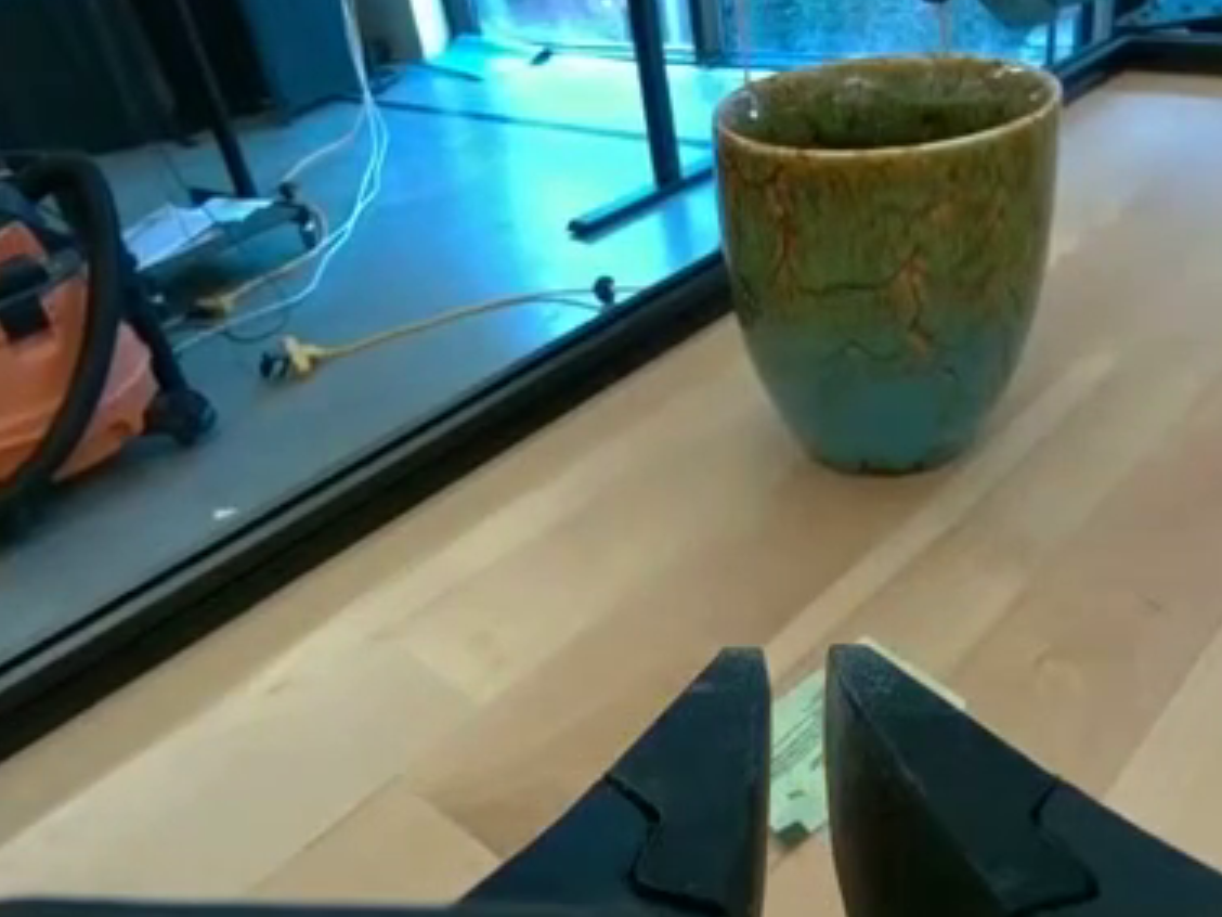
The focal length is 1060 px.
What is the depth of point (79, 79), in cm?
323.1
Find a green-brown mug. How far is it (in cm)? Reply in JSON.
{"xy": [885, 154], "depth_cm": 26.9}
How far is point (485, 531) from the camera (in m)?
0.356
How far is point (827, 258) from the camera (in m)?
0.291
